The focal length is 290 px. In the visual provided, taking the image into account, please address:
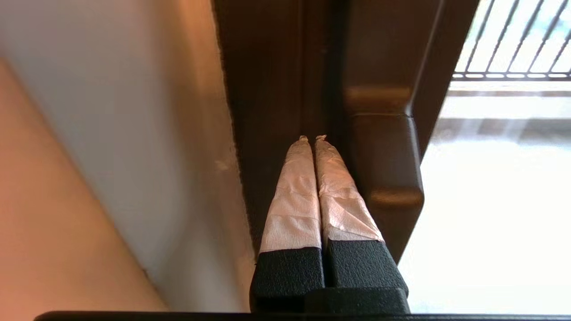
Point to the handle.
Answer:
(386, 156)

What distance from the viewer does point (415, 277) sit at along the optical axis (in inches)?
46.43

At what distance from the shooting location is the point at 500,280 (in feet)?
3.750

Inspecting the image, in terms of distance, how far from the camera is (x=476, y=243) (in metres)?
1.261
